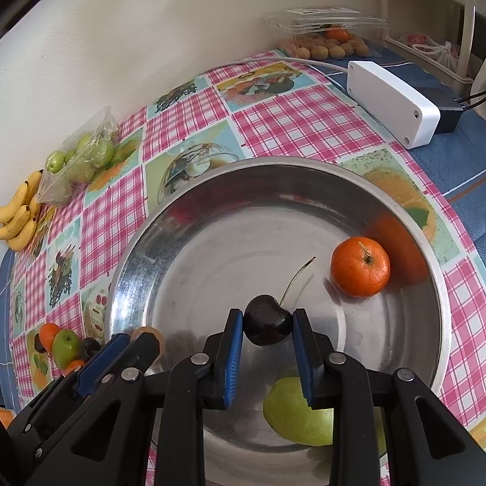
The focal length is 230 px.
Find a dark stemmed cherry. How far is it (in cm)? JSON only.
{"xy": [268, 320], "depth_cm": 11.5}
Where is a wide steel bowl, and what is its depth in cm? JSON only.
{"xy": [348, 176], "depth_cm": 13.7}
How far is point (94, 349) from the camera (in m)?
0.165
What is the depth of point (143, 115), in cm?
30.9
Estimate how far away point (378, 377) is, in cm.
7.0
